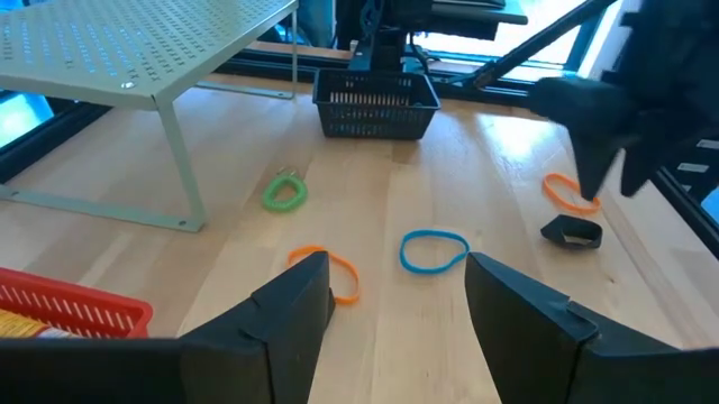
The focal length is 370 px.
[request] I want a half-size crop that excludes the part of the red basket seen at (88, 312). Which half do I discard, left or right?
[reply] Left
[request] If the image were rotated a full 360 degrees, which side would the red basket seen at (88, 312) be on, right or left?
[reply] Left
